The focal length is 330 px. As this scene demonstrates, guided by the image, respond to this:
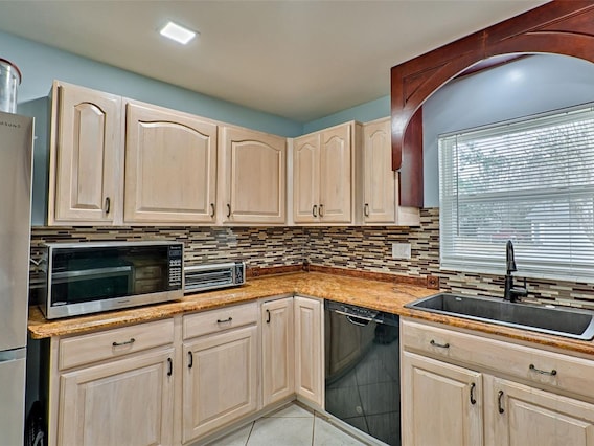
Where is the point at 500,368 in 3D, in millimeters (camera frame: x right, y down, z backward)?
(896, 637, -1418)

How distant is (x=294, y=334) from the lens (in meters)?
2.38

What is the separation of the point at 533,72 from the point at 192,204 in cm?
225

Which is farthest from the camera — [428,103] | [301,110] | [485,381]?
[301,110]

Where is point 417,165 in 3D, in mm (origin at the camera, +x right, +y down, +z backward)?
(882, -416, -2372)

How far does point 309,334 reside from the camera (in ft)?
7.53

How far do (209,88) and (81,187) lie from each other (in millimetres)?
1191

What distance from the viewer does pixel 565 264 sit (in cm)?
176

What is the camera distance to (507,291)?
73.1 inches

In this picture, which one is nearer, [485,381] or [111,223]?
[485,381]

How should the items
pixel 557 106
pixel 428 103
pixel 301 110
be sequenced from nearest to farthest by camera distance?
pixel 557 106 < pixel 428 103 < pixel 301 110

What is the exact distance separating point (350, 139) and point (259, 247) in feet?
4.10

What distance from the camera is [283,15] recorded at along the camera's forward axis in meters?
1.66

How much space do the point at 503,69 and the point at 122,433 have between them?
116 inches

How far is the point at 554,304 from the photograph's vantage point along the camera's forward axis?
1794 millimetres

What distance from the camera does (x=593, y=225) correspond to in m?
1.68

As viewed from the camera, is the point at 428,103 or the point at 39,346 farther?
the point at 428,103

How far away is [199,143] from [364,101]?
141 cm

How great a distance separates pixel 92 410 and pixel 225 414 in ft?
2.46

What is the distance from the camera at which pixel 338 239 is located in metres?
3.04

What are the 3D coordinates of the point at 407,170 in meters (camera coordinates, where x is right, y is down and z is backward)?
(0.78, -0.37, -2.28)

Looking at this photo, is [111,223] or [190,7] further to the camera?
[111,223]

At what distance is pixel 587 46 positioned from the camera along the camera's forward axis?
1428mm
